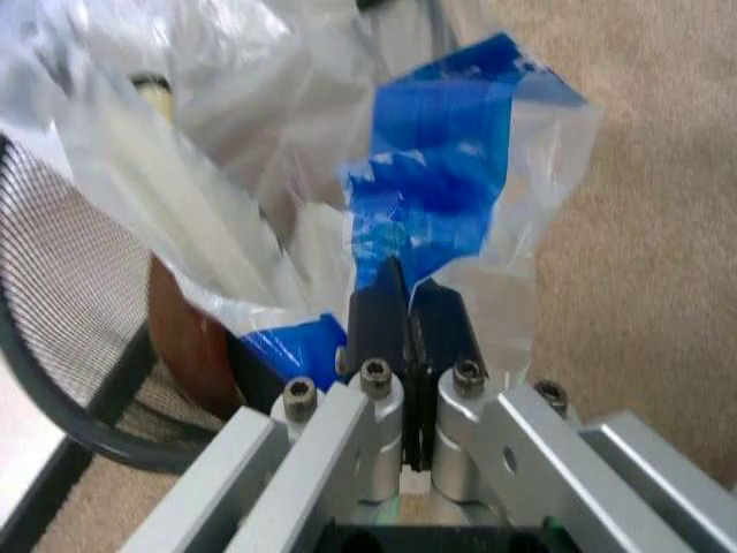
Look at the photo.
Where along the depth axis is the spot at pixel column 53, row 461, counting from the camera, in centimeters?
45.9 centimeters
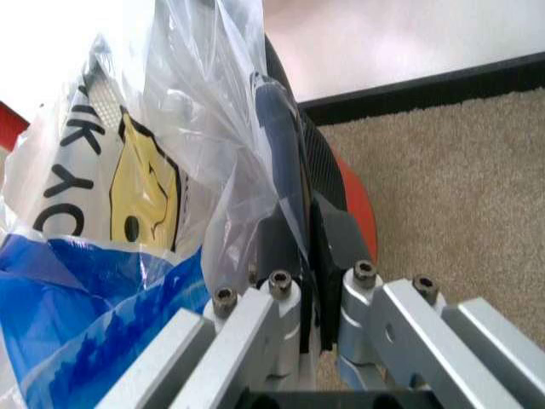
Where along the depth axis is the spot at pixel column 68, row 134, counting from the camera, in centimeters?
17.3 centimeters
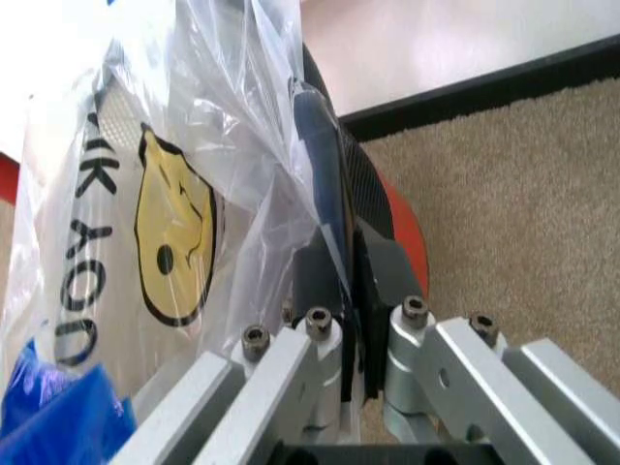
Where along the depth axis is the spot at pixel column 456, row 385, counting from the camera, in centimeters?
7.3 centimeters
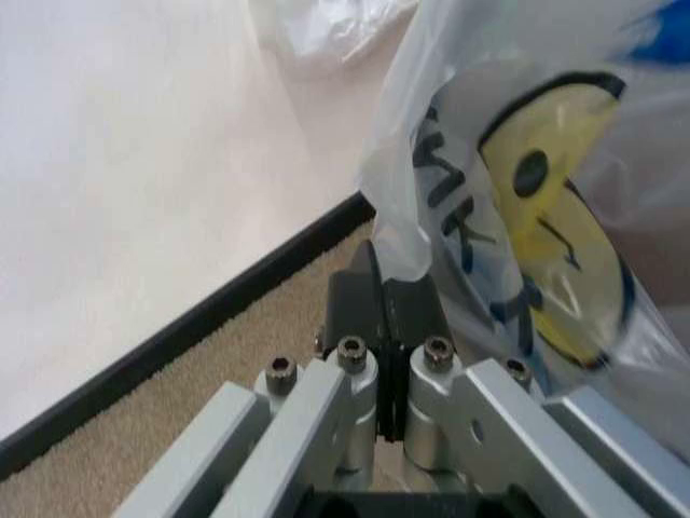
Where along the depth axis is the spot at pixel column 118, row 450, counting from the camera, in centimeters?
45.0 centimeters
